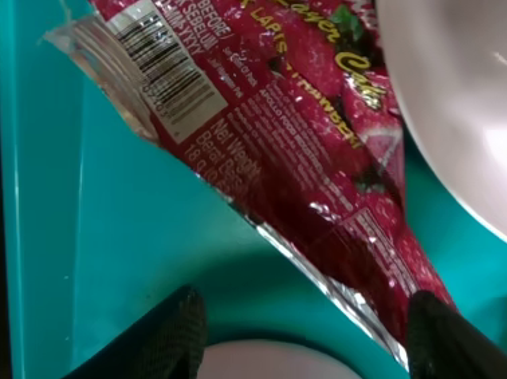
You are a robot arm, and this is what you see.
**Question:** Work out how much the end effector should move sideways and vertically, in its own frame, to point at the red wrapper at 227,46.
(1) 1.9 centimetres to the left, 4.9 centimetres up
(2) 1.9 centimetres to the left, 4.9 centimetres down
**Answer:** (1)

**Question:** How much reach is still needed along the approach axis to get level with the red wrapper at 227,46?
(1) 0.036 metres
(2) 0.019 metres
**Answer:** (1)

